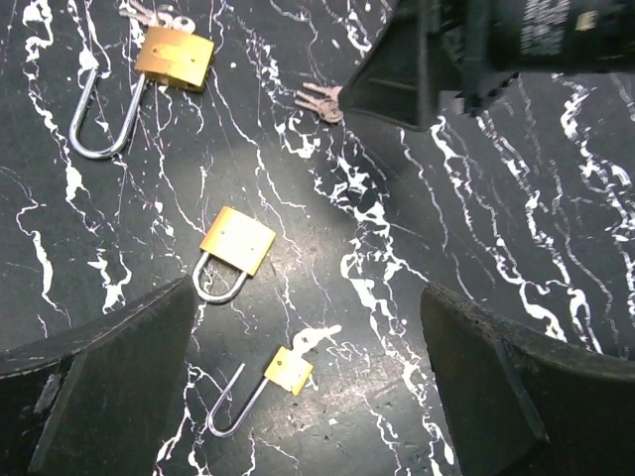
> Is there more horizontal room between the small padlock at pixel <175, 57> and the left edge of the photo than between it and the right edge?
No
> If the gripper must move toward the small padlock at pixel <175, 57>, should it shift right or left in the camera image?
Left
